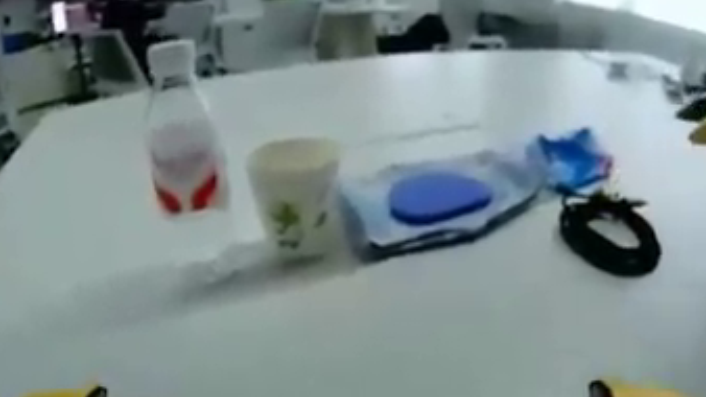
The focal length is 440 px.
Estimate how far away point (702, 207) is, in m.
0.39
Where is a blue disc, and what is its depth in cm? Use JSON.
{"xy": [437, 197], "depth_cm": 41.0}
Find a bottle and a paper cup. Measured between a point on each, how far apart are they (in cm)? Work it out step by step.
Bottle: at (191, 182), depth: about 28.6 cm
Paper cup: at (293, 172), depth: about 30.9 cm
Difference in the image plane: about 6.8 cm
Depth difference = 30.9 - 28.6 = 2.3 cm
Total distance = sqrt(difference in the image plane^2 + depth difference^2) = sqrt(6.8^2 + 2.3^2) = 7.2 cm
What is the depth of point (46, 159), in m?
0.60
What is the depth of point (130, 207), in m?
0.44
